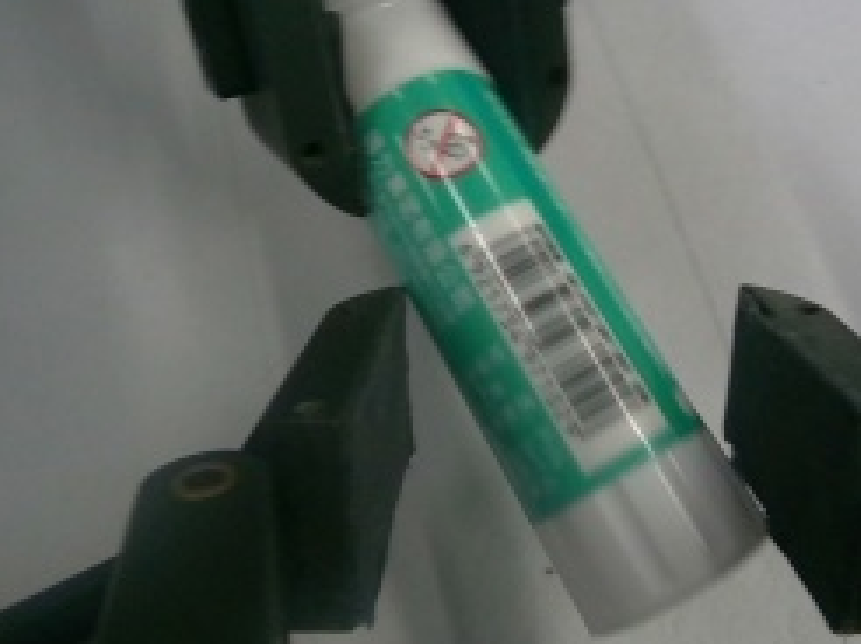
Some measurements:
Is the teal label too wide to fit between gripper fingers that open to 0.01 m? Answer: yes
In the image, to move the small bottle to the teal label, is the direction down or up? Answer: up
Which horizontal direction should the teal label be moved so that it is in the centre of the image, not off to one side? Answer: left
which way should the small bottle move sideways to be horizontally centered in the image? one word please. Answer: left
